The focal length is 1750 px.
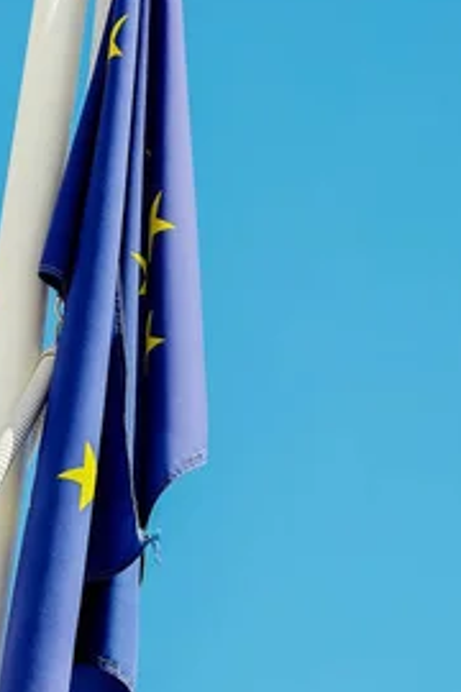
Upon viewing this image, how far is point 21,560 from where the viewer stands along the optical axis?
3.92m

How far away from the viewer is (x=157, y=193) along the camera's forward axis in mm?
4551

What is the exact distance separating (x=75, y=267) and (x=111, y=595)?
30.8 inches

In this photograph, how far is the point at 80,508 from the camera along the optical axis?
398cm

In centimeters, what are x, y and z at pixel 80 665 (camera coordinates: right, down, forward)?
(-35, 75, 413)

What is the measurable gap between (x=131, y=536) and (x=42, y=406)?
1.23 ft

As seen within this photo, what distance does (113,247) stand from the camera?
4.16m

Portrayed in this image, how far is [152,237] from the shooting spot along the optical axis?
4.49 m

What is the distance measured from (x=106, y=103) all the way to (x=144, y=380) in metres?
0.71

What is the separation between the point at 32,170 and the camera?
4.37 metres

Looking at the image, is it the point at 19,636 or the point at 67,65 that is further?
the point at 67,65

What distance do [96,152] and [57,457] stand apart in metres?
0.81

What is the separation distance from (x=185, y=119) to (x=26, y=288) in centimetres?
77

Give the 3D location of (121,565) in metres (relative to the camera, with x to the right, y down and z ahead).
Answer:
(-0.25, 0.51, 4.05)

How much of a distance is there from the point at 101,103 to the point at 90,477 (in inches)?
40.3

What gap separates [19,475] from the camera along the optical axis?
13.3ft

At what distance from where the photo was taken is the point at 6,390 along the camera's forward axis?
4141 millimetres

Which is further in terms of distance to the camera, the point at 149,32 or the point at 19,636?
the point at 149,32

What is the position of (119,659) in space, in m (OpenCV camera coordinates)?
(-0.26, 0.73, 4.10)

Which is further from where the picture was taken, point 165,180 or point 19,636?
point 165,180

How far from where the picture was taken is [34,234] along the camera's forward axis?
4.30 m
